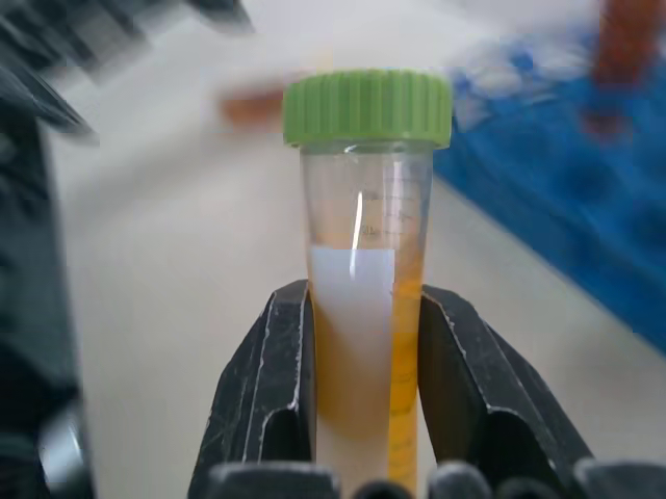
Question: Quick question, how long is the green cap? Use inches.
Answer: 1.3

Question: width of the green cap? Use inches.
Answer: 0.5

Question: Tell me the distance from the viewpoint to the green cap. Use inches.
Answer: 2.8

